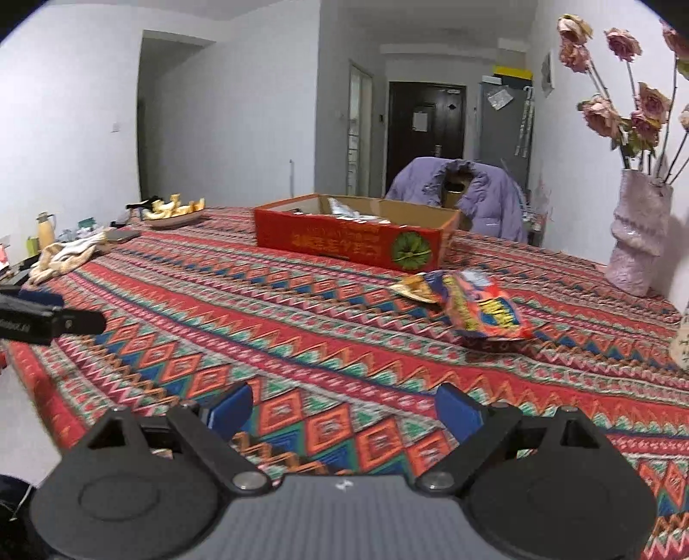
> Depth of the packet located at x=416, y=289 minus depth of pixel x=125, y=337? Reply in plain English.
With pixel x=125, y=337 set to zero depth, the packet located at x=416, y=289 sits at 3.9 in.
> Which has the lower depth value, the bag located at x=482, y=308 or pixel x=385, y=128? Reply in plain English.
Weighing the bag located at x=482, y=308 against pixel x=385, y=128 for camera distance, the nearer is the bag located at x=482, y=308.
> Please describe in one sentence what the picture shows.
The picture shows a table covered with a colourful patterned cloth, holding a red cardboard box, bright snack packets and a vase of dried-looking pink flowers, with a dark gripper in the foreground and a room with white walls behind.
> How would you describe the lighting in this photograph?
The scene is evenly and adequately lit, with objects clearly visible.
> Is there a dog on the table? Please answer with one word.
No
